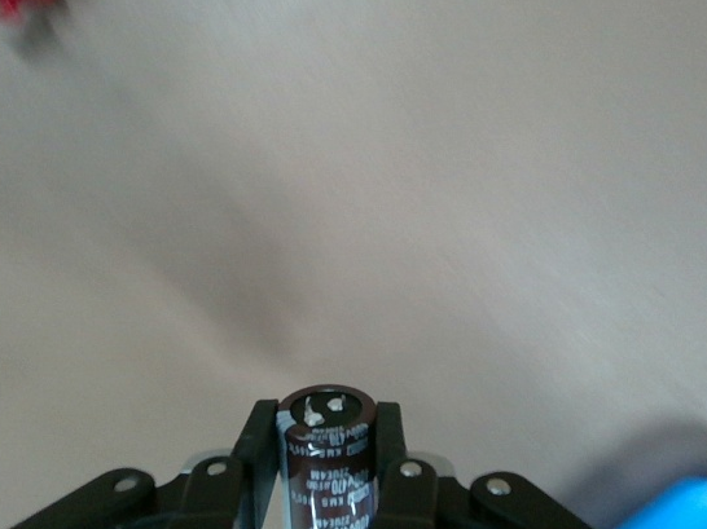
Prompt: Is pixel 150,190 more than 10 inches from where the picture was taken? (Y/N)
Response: N.

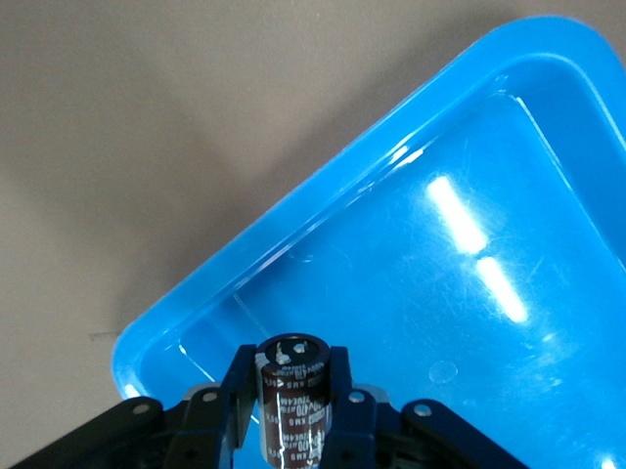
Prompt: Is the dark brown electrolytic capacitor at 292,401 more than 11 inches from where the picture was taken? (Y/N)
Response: N.

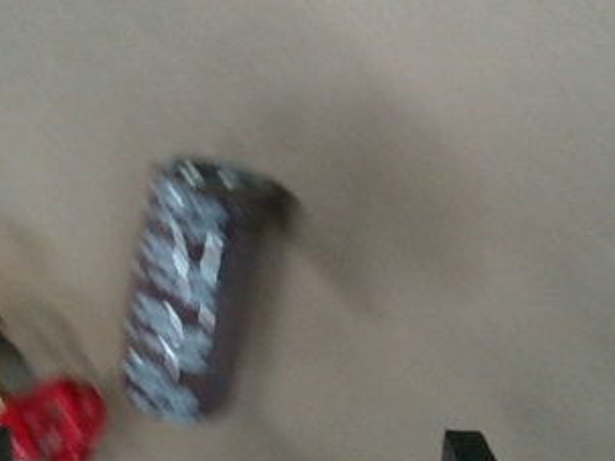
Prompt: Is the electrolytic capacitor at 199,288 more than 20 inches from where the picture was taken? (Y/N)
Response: N.

